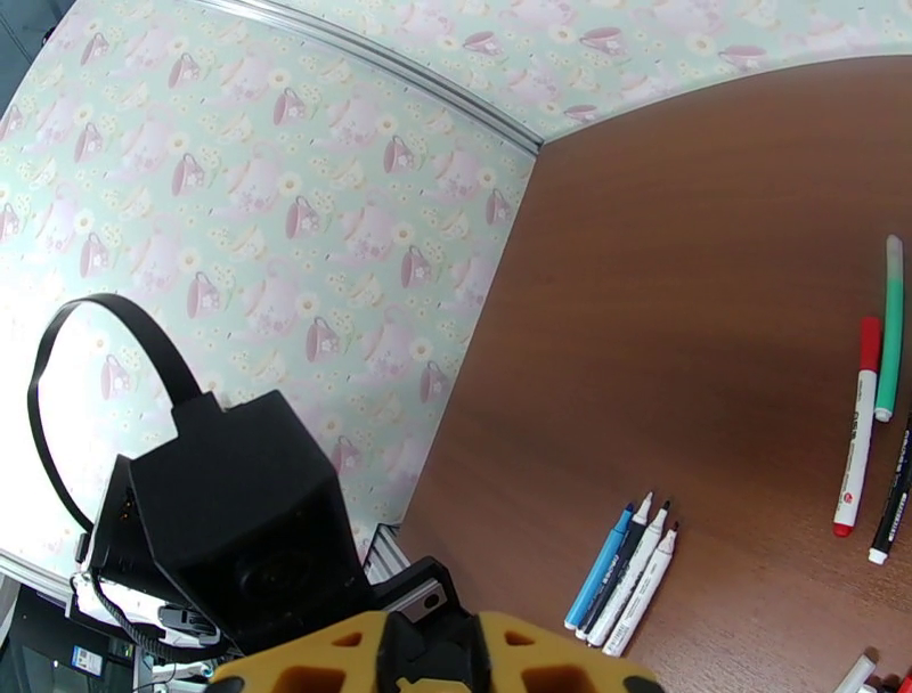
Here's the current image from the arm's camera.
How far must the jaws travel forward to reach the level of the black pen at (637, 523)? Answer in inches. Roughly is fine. 8 in
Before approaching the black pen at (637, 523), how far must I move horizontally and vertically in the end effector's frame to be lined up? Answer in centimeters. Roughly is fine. Right by 15 cm, down by 18 cm
